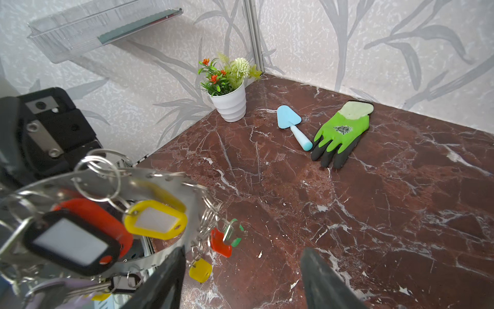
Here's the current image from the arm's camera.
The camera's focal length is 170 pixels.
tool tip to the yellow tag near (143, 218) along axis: 0.8 inches
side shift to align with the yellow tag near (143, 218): Left: 2.3 inches
